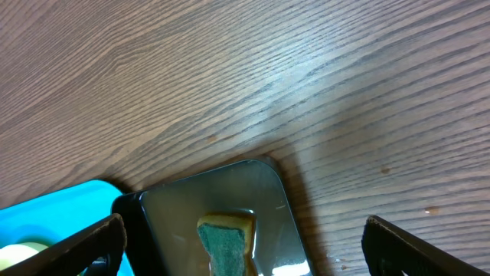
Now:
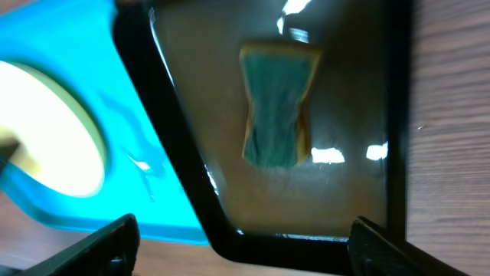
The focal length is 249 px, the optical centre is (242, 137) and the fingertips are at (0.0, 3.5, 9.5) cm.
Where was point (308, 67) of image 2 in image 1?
[242, 232]
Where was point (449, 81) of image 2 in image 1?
[347, 234]
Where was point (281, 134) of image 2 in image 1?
out of view
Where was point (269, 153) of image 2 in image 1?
out of view
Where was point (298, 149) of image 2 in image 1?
out of view
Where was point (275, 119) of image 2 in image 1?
[225, 271]
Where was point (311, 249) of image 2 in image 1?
out of view
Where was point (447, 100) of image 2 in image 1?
[351, 247]
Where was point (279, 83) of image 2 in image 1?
[224, 246]
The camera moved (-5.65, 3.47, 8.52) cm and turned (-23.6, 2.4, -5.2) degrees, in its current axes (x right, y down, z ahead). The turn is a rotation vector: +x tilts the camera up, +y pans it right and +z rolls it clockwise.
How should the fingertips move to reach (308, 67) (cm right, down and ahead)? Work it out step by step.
Match in image 1: (242, 232)
Lens distortion: small
Corrected for the turn = (242, 232) rotated by (23.6, -2.4, 5.2) degrees = (228, 125)
Shift in x = 228 − 308 = -80 px
Pixels from centre = 228 − 242 = -14 px
Depth = (focal length × move right − pixels from centre × move ahead) / shift = (249 × (-5.65) − (-14) × 8.52) / (-80) = (-1406.85 − (-119.28)) / (-80) = -1287.57 / (-80) = 16.1 cm
Right of the camera = (x − centre x) × depth / focal length = (308 − 242) × 16.1 / 249 = 4.3 cm
Down from the camera = (y − centre y) × depth / focal length = (67 − 137) × 16.1 / 249 = -4.5 cm
From the fingertips = (right, down, depth) − fingertips = (4.3, -4.5, 16.1) − (0.0, 3.5, 9.5) = (4.3, -8.0, 6.6) cm
Between the fingers? no
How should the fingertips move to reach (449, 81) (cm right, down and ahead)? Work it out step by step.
Match in image 1: (347, 234)
Lens distortion: small
Corrected for the turn = (347, 234) rotated by (23.6, -2.4, 5.2) degrees = (324, 134)
Shift in x = 324 − 449 = -125 px
Pixels from centre = 324 − 242 = 82 px
Depth = (focal length × move right − pixels from centre × move ahead) / shift = (249 × (-5.65) − 82 × 8.52) / (-125) = (-1406.85 − 698.64) / (-125) = -2105.49 / (-125) = 16.8 cm
Right of the camera = (x − centre x) × depth / focal length = (449 − 242) × 16.8 / 249 = 14.0 cm
Down from the camera = (y − centre y) × depth / focal length = (81 − 137) × 16.8 / 249 = -3.8 cm
From the fingertips = (right, down, depth) − fingertips = (14.0, -3.8, 16.8) − (0.0, 3.5, 9.5) = (14.0, -7.3, 7.3) cm
Between the fingers? no
